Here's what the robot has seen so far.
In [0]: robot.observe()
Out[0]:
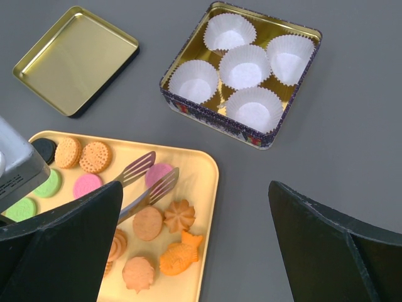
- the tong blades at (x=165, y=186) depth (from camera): 327 millimeters.
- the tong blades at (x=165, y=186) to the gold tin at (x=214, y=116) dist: 113 millimeters.
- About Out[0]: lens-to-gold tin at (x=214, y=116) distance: 321 millimeters.
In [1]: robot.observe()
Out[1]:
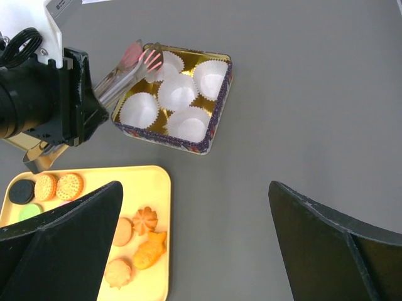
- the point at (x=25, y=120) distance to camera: 207 millimeters.
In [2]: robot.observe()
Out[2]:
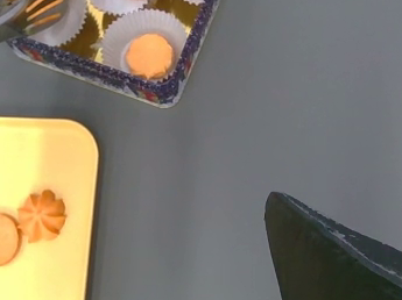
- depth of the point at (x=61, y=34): 383 millimeters.
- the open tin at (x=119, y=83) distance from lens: 374 millimeters.
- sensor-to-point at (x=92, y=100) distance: 403 millimeters.
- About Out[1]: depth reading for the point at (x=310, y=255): 93 millimeters.
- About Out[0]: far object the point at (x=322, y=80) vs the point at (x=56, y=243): The point at (x=322, y=80).
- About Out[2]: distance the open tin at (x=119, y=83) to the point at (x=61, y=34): 71 millimeters.
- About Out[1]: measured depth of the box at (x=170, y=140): 395 millimeters.
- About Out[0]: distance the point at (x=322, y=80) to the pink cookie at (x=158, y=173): 275 millimeters.
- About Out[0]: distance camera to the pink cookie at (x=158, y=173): 344 millimeters.
